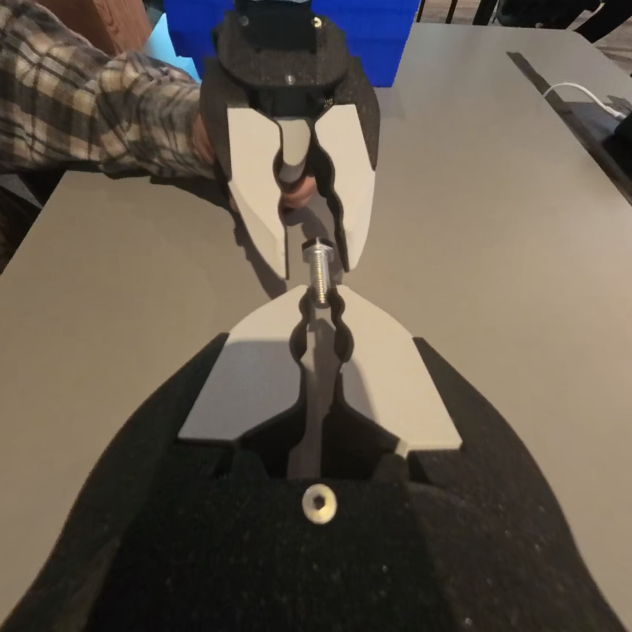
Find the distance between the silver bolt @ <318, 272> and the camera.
I'd say 14.2 cm.
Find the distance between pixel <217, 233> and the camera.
I'd say 25.0 cm.
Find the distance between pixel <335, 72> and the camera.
I'd say 15.2 cm.
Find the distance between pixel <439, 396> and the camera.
I'd say 7.4 cm.
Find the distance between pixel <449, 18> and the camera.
I'd say 145.6 cm.
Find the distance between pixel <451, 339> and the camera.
I'd say 20.8 cm.
